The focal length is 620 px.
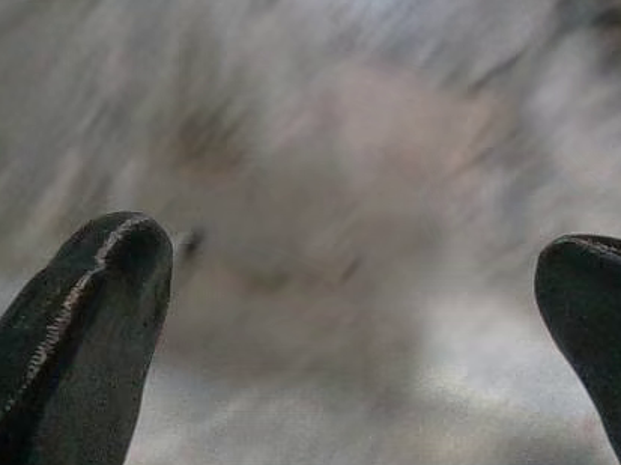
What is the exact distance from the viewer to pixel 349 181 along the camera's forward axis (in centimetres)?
97.8

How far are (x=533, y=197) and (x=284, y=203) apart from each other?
38.1 centimetres

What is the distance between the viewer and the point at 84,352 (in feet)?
0.224

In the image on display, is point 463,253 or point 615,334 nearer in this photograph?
point 615,334

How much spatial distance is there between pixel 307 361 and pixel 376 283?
0.486ft

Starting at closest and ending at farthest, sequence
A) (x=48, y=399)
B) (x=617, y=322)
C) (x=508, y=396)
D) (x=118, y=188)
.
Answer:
(x=48, y=399) → (x=617, y=322) → (x=508, y=396) → (x=118, y=188)

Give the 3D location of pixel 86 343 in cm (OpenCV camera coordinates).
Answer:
(-2.5, 1.2, 6.9)

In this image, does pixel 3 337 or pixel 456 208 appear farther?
pixel 456 208

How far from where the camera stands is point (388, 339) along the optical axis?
33.09 inches

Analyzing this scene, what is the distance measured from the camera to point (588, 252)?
90 mm

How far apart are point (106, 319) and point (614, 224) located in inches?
35.91

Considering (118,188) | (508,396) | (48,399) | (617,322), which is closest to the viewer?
(48,399)

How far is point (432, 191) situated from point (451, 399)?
31.7 cm

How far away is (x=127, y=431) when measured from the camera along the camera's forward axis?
85 millimetres

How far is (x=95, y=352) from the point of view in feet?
0.233

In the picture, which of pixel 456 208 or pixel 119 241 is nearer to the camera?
pixel 119 241

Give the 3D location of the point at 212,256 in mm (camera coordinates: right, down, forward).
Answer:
(-150, 37, 944)

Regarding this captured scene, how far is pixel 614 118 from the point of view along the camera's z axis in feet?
3.147

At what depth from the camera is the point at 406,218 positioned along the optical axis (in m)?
0.922

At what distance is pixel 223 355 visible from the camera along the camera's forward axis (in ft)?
2.839

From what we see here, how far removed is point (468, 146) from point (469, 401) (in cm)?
40.6

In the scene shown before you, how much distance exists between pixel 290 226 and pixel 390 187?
0.167 metres

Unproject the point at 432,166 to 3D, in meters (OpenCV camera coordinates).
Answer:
(0.194, -0.105, 0.965)
